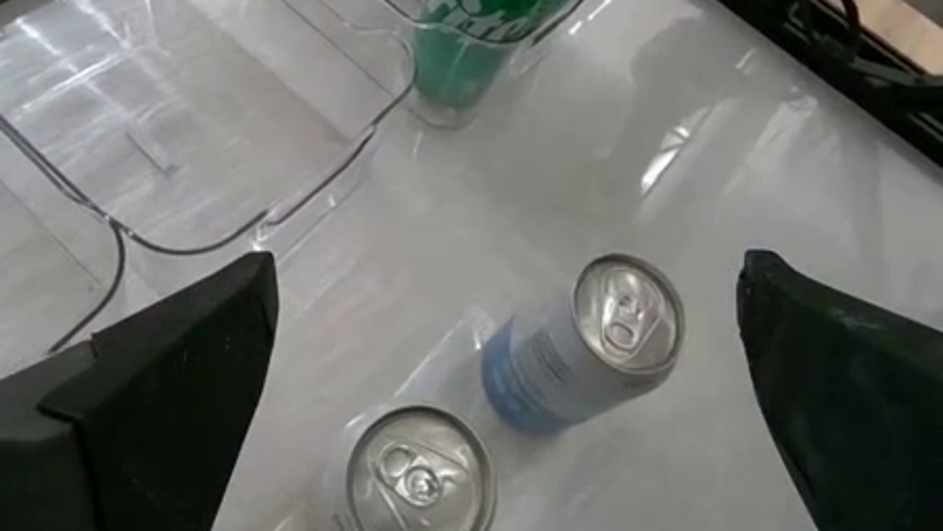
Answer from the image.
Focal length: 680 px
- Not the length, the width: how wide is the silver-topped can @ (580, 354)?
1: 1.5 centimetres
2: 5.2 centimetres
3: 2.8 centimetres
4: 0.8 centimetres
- 2
